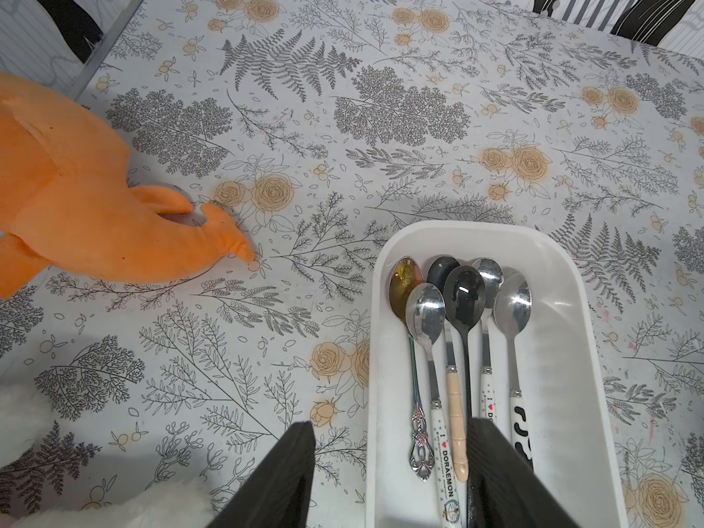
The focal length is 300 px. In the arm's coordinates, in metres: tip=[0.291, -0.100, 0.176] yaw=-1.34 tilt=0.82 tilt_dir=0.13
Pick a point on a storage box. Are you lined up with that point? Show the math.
Storage box: pixel (556, 363)
Where the gripper would land if it went straight down: (369, 405)
Offset right in the image ≈ 0.160 m
Offset up in the image ≈ 0.027 m
Image right, in the arm's axes = (cos(yaw), sin(yaw)) = (cos(-1.34), sin(-1.34)) = (0.229, -0.973)
Image up, in the arm's axes = (-sin(yaw), cos(yaw)) = (0.973, 0.229)
Move = offset right · image right + offset up · image up = 0.160 · (0.229, -0.973) + 0.027 · (0.973, 0.229) = (0.063, -0.149) m
Target = tip + move = (0.291, -0.100) + (0.063, -0.149) = (0.354, -0.249) m
Length of the move = √(0.063² + (-0.149)²) = 0.162 m
Lined up (within 0.02 m)? 0.162 ≥ 0.02, so no
